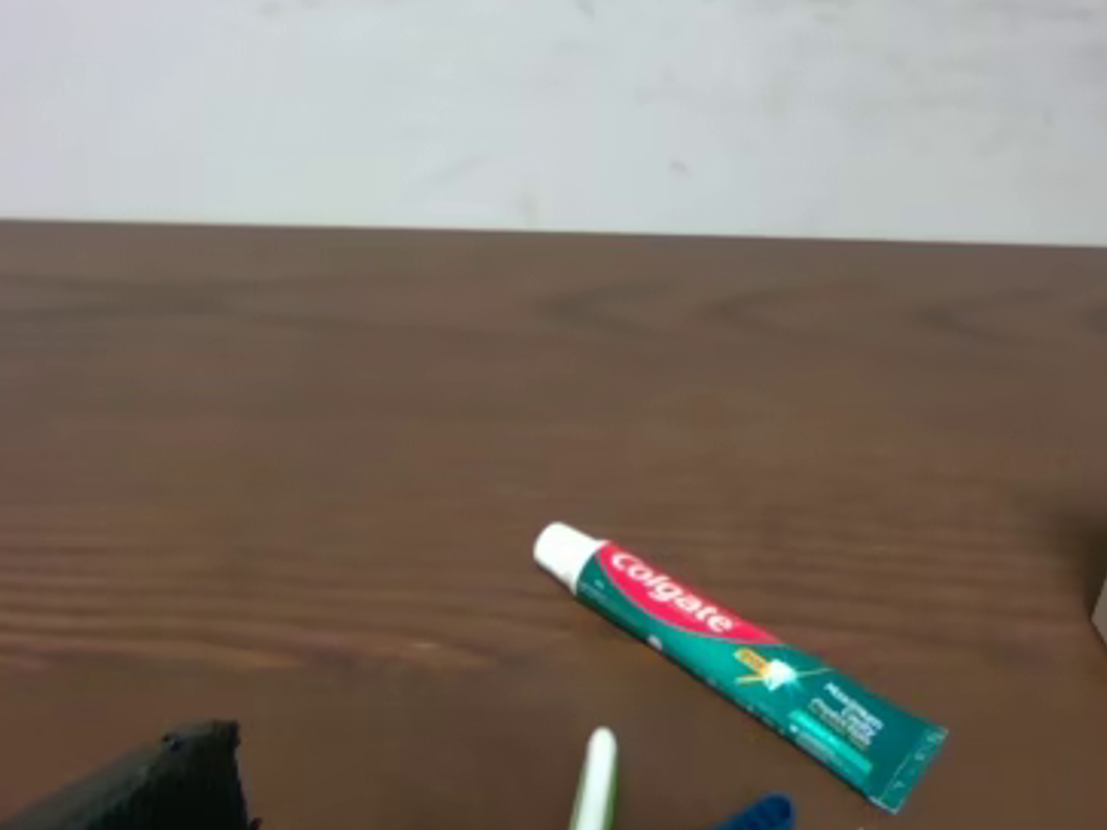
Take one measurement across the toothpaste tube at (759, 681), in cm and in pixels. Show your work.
True size ~ 14.3 cm
Edge pixels: (535, 555), (920, 772)
Size in pixels = sqrt((920 - 535)**2 + (772 - 555)**2) = 442 px
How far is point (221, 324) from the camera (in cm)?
49.0
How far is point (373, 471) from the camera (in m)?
0.397
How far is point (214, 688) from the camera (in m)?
0.303
